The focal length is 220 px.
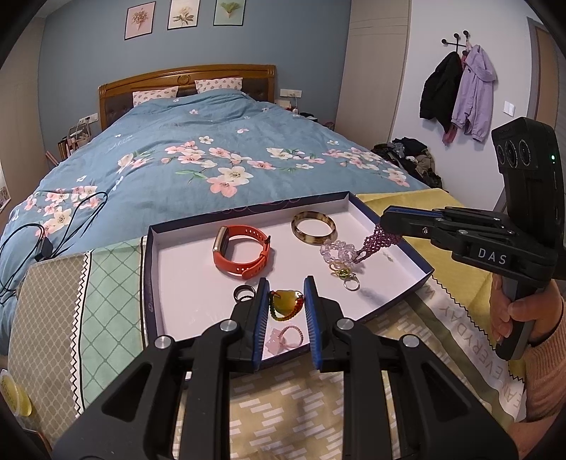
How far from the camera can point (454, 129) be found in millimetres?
1143

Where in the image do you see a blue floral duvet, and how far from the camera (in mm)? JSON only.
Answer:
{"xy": [212, 159], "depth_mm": 606}

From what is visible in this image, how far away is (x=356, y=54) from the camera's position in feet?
5.892

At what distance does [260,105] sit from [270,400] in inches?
75.72

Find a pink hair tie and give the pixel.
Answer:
(287, 336)

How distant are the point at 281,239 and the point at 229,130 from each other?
0.950 metres

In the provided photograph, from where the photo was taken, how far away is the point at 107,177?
0.572 meters

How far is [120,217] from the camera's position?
36.0cm

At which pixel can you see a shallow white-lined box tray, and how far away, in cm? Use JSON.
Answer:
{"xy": [184, 283], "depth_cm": 21.0}

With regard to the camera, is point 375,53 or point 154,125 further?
point 375,53

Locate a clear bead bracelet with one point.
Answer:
(336, 251)

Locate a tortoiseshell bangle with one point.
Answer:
(313,226)

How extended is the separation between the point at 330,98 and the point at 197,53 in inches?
64.00

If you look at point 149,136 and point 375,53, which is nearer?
point 149,136

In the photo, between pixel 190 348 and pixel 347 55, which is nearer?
pixel 190 348

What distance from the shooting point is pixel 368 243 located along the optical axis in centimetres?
18.6

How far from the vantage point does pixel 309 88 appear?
213.2 centimetres

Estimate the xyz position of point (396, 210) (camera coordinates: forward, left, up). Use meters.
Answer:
(0.163, -0.091, 0.015)

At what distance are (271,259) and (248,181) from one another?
334 mm

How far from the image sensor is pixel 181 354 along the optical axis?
6.6 centimetres

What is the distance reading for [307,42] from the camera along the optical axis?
68.71 inches

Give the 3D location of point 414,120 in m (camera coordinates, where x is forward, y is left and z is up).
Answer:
(1.498, -1.132, 0.945)

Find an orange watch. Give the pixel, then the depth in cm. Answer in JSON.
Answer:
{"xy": [241, 253], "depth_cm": 25.5}
